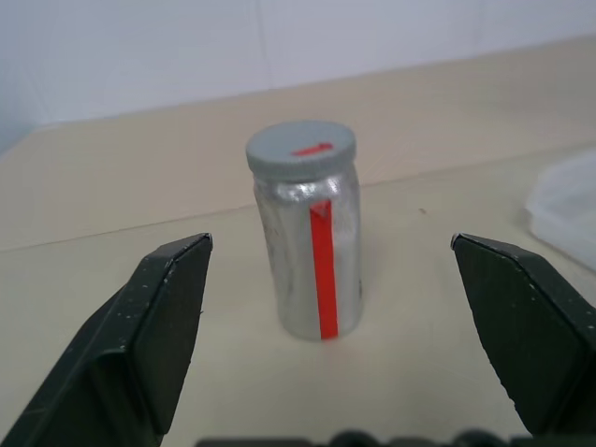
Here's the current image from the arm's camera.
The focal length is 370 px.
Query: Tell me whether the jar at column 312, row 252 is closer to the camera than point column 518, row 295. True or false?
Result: False.
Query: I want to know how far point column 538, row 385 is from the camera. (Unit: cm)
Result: 6.9 centimeters.
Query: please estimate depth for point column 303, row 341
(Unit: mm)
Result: 201 millimeters.
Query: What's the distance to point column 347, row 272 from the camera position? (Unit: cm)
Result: 18.8 centimeters.
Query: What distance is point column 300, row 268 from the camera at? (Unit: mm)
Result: 184 millimeters.
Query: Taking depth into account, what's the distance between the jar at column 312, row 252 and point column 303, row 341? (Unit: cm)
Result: 5.6 centimeters.
